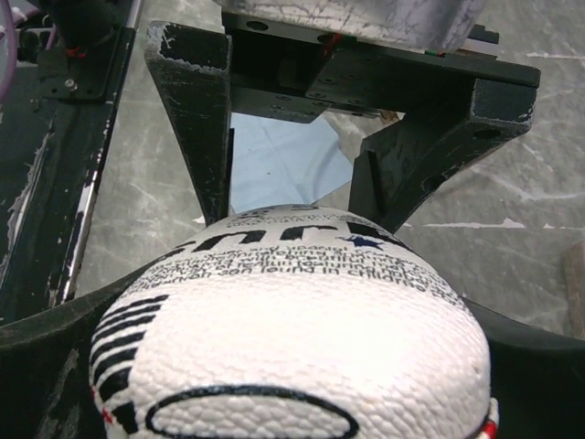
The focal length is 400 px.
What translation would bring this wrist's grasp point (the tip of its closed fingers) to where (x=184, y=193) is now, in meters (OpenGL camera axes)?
(-0.105, 0.045, -0.256)

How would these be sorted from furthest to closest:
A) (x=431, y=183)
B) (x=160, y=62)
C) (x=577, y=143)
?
(x=577, y=143)
(x=431, y=183)
(x=160, y=62)

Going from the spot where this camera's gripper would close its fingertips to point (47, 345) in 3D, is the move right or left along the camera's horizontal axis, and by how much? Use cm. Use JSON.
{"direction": "left", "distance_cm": 3.8}

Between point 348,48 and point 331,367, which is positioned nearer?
point 331,367

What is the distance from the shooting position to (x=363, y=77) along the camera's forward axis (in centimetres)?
12.1

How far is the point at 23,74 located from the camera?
457 millimetres

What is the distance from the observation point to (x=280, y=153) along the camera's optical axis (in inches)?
16.64

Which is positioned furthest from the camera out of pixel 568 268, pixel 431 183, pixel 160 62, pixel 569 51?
pixel 569 51

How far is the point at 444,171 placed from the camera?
0.141m

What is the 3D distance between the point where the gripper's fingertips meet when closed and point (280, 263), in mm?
75

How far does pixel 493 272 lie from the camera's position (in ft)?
1.231

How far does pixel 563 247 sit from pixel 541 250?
0.90 inches

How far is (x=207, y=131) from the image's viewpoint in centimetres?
12.6

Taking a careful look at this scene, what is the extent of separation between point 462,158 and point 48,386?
0.419 feet

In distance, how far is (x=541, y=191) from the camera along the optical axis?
1.338 ft

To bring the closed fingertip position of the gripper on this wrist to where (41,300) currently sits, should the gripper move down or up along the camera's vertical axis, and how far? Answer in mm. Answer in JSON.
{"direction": "down", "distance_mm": 56}

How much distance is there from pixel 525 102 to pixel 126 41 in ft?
1.600

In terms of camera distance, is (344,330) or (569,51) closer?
(344,330)

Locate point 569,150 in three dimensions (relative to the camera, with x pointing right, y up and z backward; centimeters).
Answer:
(30.2, 7.5, -42.7)

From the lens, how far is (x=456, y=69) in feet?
0.351

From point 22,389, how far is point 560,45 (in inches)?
24.20

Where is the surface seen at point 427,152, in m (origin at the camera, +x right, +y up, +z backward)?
(0.044, 0.022, -0.130)

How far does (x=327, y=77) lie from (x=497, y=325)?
0.085m

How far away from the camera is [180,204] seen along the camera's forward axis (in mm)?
401

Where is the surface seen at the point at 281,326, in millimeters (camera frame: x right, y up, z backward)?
(-2, -16, -61)

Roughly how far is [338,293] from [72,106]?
0.475 m

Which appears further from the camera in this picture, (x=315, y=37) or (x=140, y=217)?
(x=140, y=217)
